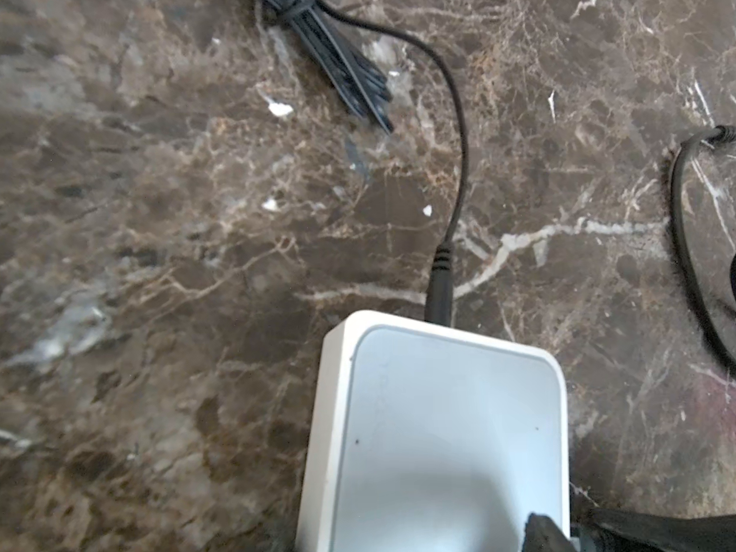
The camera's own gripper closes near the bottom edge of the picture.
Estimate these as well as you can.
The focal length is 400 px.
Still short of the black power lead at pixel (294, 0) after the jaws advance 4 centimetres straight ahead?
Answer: Yes.
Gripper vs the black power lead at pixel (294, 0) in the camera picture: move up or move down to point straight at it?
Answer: Up.
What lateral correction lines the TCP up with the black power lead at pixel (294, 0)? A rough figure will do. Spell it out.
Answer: Left by three centimetres.
